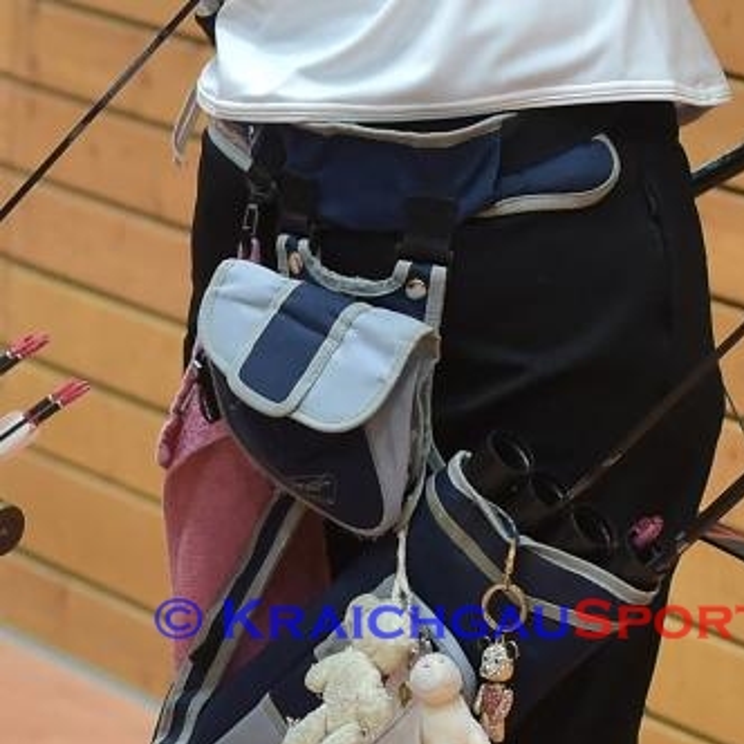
The depth of the pink towel is two hundred seventy-five centimetres.
The white teddy bear keychain located at column 350, row 693 appears at a camera distance of two hundred sixty centimetres.
The vector from the pink towel located at column 202, row 579 to the white teddy bear keychain located at column 350, row 693 has a length of twenty centimetres.
The actual distance between the surface at column 469, row 559 and the small doll keychain located at column 500, row 653 is close to seven centimetres.
The z-distance from the camera to the small doll keychain located at column 500, row 653 is two hundred sixty centimetres.
